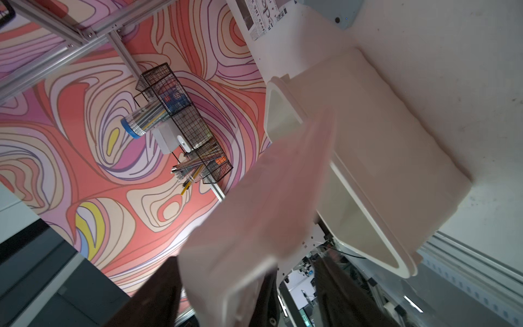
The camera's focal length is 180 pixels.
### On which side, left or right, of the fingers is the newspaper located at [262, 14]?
right

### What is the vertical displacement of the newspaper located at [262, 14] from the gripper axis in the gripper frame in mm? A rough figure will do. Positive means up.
177

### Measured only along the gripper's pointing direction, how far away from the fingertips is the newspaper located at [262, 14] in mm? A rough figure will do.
407

